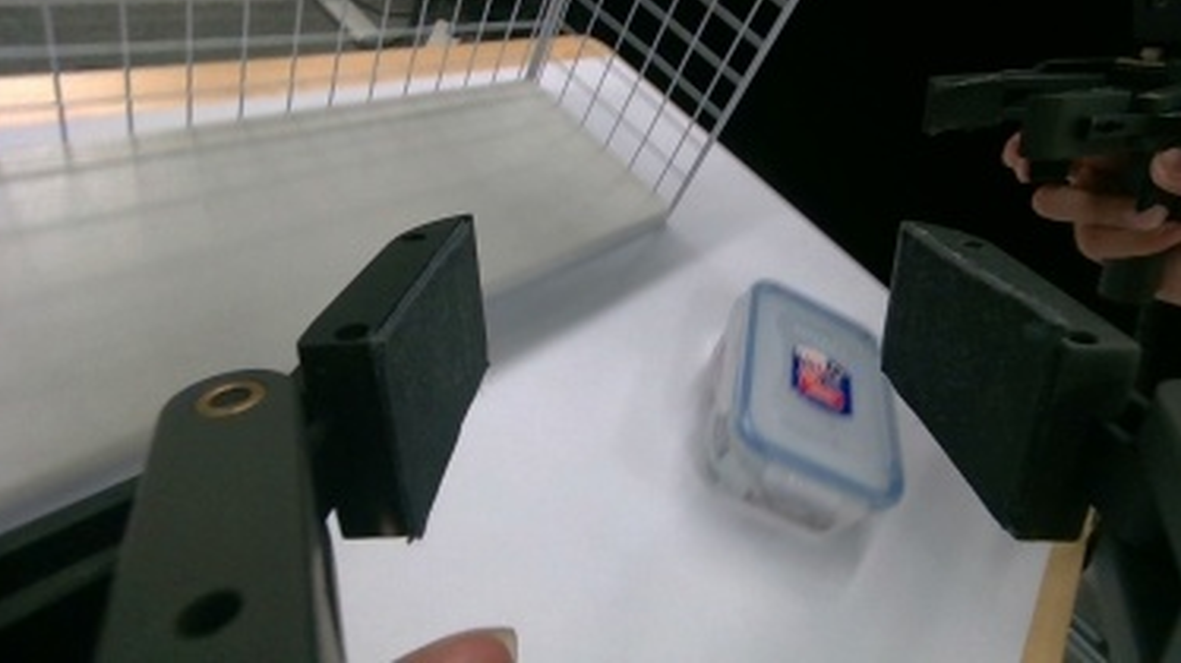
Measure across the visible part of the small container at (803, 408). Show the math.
Physical size ≈ 12.9 cm
Edges: (802, 295), (802, 528)
Size in pixels = 528 - 295 = 233 px
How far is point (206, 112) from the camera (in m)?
0.352
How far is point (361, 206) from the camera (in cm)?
35.1
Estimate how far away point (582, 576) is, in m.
0.283
